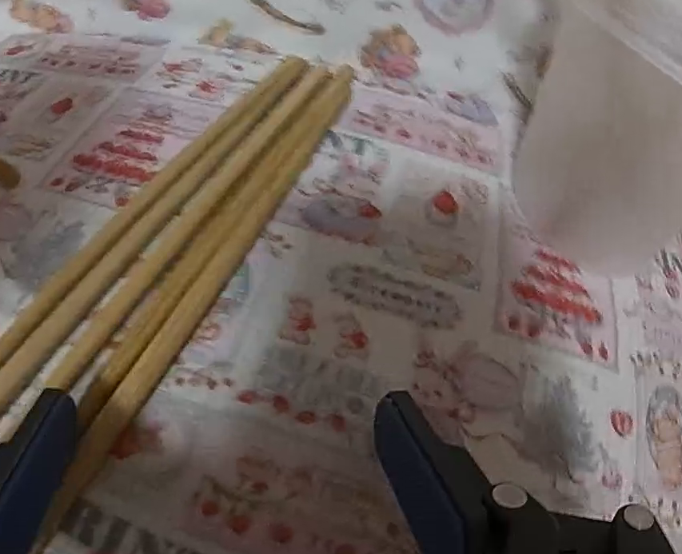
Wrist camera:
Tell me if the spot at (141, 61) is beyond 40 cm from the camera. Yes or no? no
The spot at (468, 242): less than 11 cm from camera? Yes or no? no
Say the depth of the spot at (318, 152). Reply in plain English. The spot at (318, 152) is at a depth of 19.1 cm.
